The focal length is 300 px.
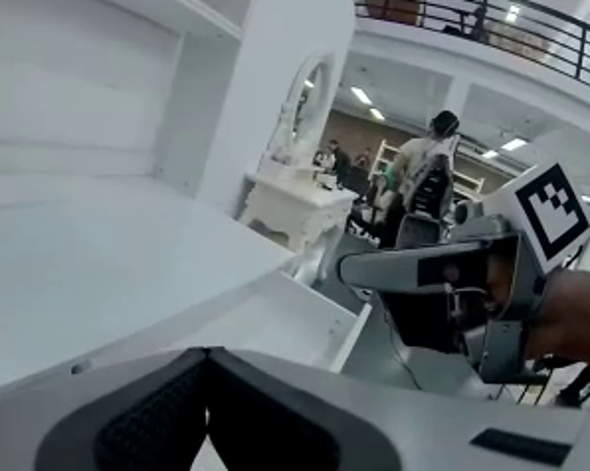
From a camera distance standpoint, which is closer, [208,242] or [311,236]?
[208,242]

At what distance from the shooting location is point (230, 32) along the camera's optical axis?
2.291ft

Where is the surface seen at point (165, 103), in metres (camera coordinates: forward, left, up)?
(0.876, 0.417, 0.446)

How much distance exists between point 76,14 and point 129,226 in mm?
566

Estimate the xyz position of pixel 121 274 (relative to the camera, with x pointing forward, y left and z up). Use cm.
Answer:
(41.9, 26.8, -6.7)

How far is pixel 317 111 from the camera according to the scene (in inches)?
85.43

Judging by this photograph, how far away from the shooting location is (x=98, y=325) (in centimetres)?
31.1

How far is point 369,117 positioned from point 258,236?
17.654 ft

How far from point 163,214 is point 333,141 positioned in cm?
555.6

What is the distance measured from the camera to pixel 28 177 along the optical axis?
535 mm

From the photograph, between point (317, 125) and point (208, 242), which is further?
point (317, 125)

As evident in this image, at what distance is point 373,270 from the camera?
23.1 cm

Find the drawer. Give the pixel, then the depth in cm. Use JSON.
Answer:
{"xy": [321, 321], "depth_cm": 76.6}

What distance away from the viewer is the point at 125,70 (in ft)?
2.25

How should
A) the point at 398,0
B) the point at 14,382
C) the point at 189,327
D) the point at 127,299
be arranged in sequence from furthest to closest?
the point at 398,0 → the point at 189,327 → the point at 127,299 → the point at 14,382

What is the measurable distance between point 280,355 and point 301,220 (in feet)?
3.31

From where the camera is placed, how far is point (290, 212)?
159.5 centimetres

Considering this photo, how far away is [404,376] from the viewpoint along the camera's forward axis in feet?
6.11
